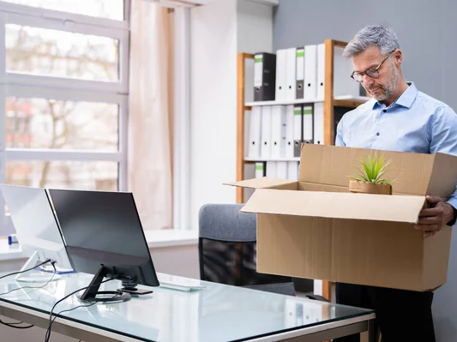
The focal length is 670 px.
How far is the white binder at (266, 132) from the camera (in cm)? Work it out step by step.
Edges: (266, 106), (265, 158)
True size ≈ 31.3 cm
Apparent size = √((266 − 265)² + (158 − 106)²) = 52 px
Distance = focal length × true size ÷ apparent size = 670 × 31.3 ÷ 52 = 403.3 cm
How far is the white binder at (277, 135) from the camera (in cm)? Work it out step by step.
Edges: (279, 105), (277, 158)
True size ≈ 30.9 cm
Apparent size = √((279 − 277)² + (158 − 105)²) = 53 px
Distance = focal length × true size ÷ apparent size = 670 × 30.9 ÷ 53 = 390.6 cm
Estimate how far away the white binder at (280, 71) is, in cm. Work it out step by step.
Edges: (281, 49), (280, 100)
True size ≈ 30.3 cm
Apparent size = √((281 − 280)² + (100 − 49)²) = 51 px
Distance = focal length × true size ÷ apparent size = 670 × 30.3 ÷ 51 = 398.1 cm
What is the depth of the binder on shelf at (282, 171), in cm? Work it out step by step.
Edges: (281, 161), (282, 179)
True size ≈ 10.4 cm
Apparent size = √((282 − 281)² + (179 − 161)²) = 18 px
Distance = focal length × true size ÷ apparent size = 670 × 10.4 ÷ 18 = 387.1 cm
